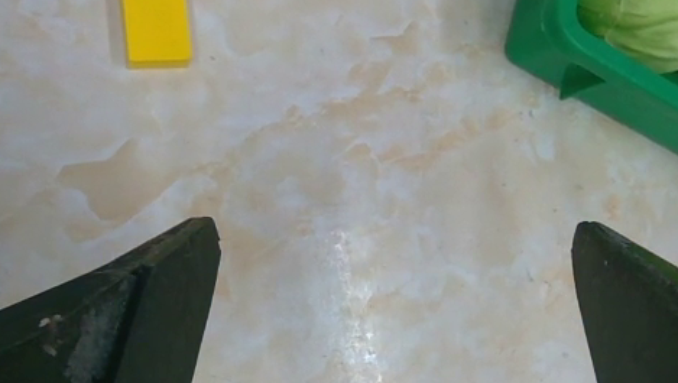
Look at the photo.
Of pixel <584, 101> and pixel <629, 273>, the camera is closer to pixel <629, 273>.
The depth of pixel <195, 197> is 265 mm.
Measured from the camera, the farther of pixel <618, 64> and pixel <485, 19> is pixel <485, 19>.
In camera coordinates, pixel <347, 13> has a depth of 300 mm.
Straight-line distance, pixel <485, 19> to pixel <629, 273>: 248 mm.
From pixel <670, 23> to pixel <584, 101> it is 75 mm.
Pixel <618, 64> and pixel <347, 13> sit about 130 mm from each other.
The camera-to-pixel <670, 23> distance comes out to 280 mm.
